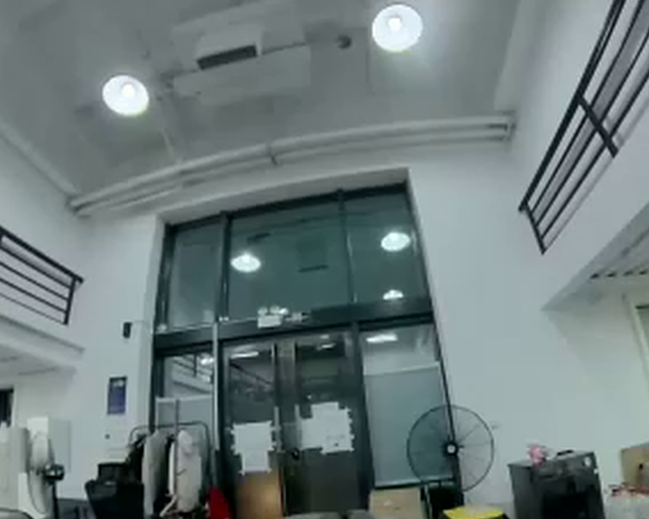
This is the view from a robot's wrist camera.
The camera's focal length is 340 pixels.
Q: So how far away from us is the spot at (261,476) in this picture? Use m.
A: 3.684 m, roughly.
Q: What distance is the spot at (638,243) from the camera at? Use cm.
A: Roughly 307.9 cm.
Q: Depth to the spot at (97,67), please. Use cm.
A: Approximately 449.0 cm.
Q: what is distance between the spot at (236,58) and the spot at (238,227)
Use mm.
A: About 2583 mm, straight-line.
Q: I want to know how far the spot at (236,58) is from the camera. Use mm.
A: About 3922 mm from the camera.
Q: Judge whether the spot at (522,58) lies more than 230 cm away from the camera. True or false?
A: true
